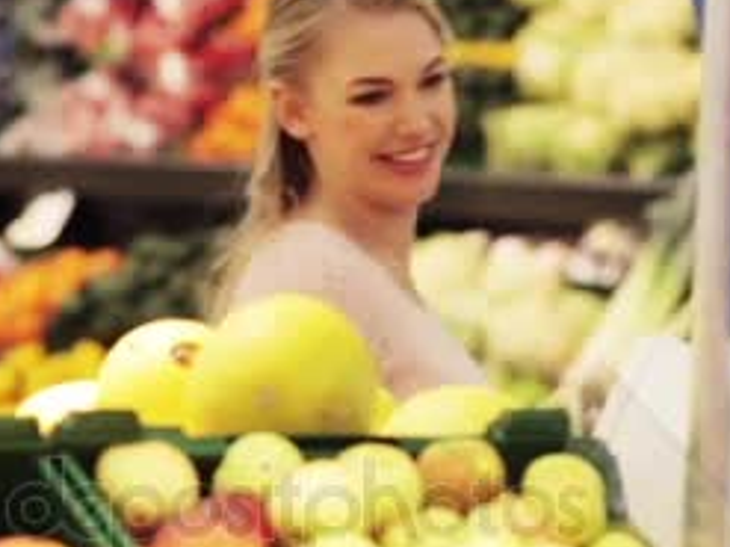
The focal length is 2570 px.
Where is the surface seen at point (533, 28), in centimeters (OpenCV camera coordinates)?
(37, -54, 573)

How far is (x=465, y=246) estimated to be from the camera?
572cm

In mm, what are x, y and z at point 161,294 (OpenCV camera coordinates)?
(-481, 49, 6048)

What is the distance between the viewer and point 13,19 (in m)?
6.54

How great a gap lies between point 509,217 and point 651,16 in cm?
54

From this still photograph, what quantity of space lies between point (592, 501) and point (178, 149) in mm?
4191

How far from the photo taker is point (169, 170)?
6.12m

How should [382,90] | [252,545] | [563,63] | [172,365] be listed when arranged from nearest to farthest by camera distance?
[252,545]
[172,365]
[382,90]
[563,63]

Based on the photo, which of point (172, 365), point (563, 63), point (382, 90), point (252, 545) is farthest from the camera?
point (563, 63)

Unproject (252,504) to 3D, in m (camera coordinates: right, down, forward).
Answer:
(-0.09, 0.18, 2.01)

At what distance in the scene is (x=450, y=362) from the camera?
3874 mm

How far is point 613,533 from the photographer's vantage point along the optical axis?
2.04m

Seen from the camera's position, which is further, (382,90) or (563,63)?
(563,63)

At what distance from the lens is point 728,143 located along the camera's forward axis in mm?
2230

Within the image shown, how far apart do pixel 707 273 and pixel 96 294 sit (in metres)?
4.02

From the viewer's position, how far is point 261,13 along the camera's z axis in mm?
6110

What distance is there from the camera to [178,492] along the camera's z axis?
2.05 meters

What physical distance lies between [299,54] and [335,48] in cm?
6

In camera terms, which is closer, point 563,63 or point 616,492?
point 616,492

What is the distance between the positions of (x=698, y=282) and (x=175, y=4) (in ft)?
13.6

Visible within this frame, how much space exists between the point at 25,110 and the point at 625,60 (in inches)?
65.2

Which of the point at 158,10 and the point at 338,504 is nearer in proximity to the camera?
the point at 338,504

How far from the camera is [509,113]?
5.69 metres
